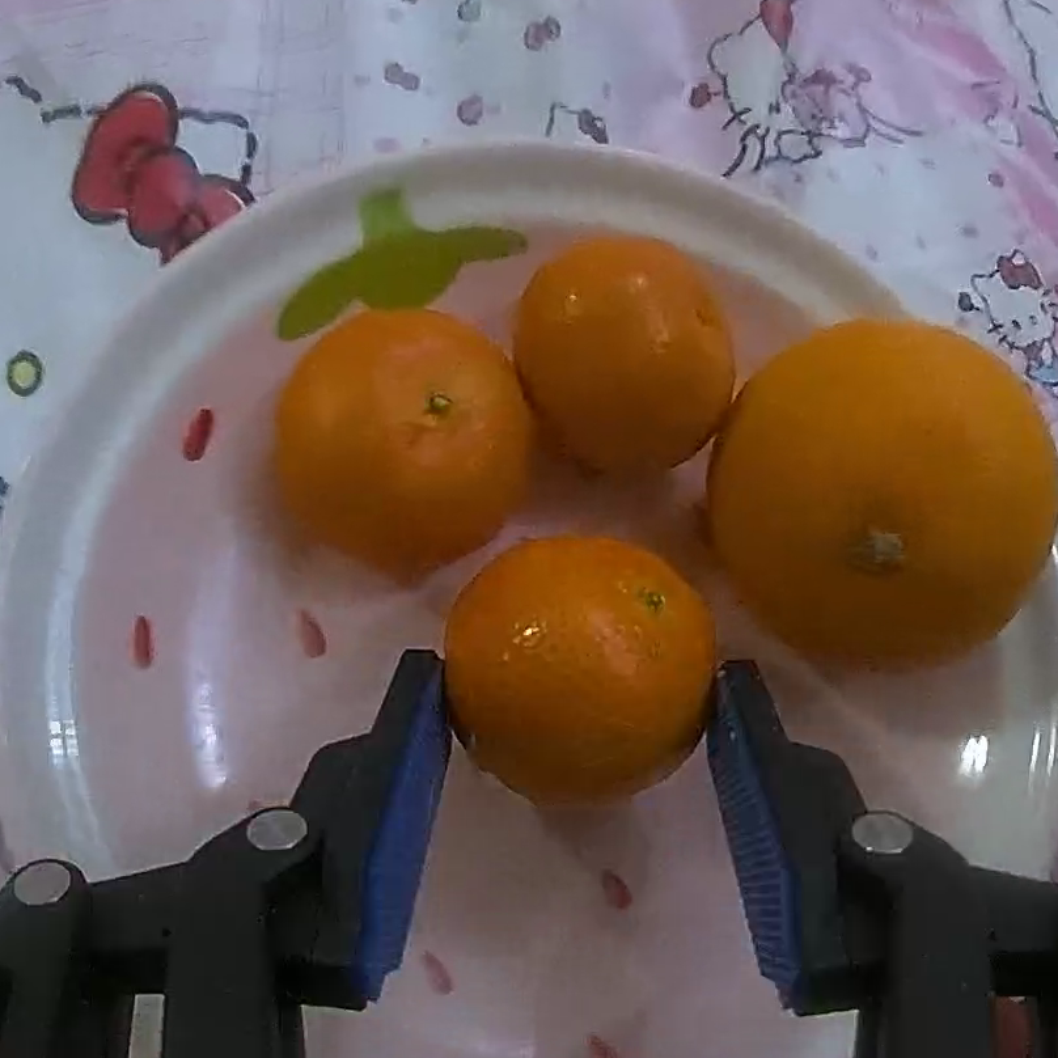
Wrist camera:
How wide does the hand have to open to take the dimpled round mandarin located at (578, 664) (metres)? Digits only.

0.039

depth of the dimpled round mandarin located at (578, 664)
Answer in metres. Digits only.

0.105

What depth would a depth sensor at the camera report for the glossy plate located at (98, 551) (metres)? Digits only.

0.118

